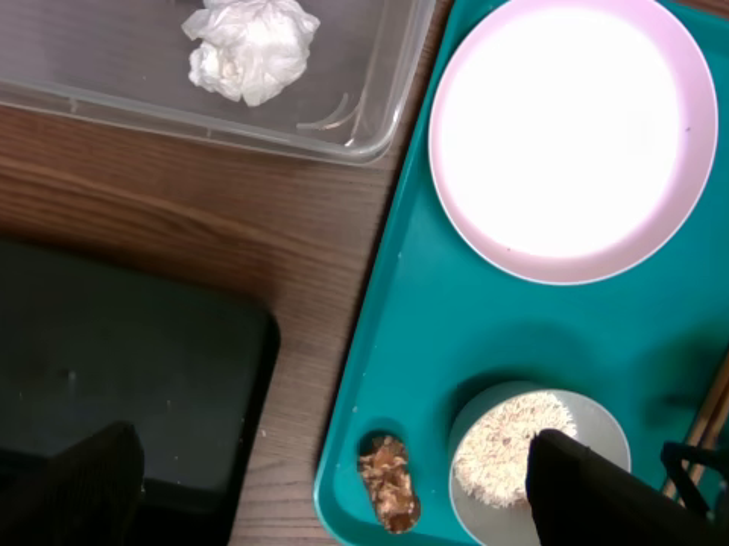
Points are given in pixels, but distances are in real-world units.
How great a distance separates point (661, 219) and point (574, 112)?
0.093 metres

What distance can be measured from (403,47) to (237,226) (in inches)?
6.20

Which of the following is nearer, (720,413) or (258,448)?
(258,448)

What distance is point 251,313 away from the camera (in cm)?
33.4

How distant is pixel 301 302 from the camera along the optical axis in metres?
0.339

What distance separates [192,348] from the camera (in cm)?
33.4

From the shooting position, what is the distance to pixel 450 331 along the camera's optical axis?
13.85 inches

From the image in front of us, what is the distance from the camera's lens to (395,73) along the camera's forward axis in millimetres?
318

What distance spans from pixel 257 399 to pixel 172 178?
163 mm

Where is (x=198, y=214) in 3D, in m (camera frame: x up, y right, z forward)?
(0.039, -0.110, 0.322)

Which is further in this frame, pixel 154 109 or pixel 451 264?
pixel 451 264

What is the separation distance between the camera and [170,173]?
31.5cm

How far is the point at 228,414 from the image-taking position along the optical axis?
345 mm

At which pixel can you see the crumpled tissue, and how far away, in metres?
[248, 47], 0.272 metres

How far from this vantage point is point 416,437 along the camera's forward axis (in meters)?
0.363

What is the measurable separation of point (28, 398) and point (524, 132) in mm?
383

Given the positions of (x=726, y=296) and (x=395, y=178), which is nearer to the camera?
(x=395, y=178)

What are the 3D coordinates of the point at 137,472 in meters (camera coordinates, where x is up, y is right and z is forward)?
(-0.039, -0.044, 0.093)
